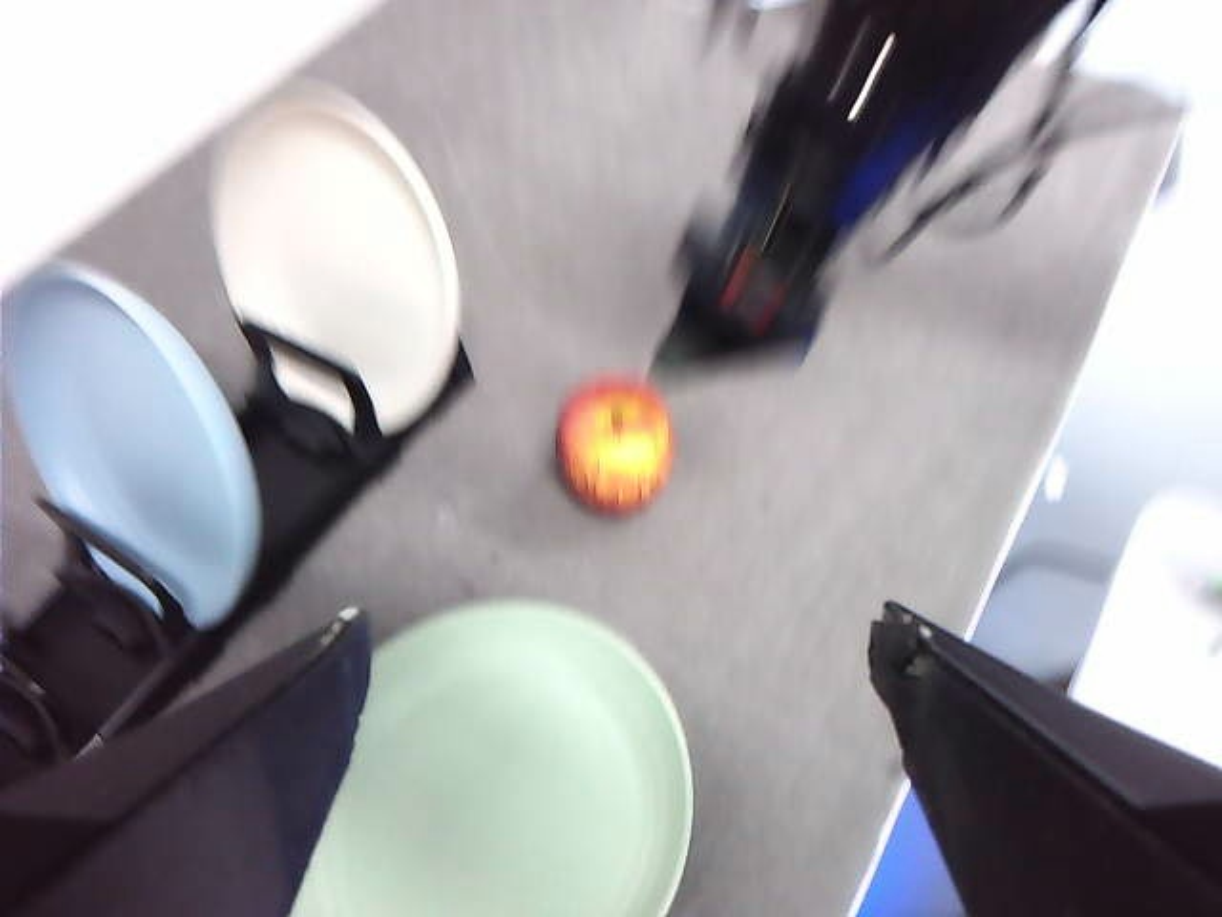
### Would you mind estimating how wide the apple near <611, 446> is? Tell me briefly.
That'd be about 7 centimetres.

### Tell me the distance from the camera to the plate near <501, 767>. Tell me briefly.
Around 45 centimetres.

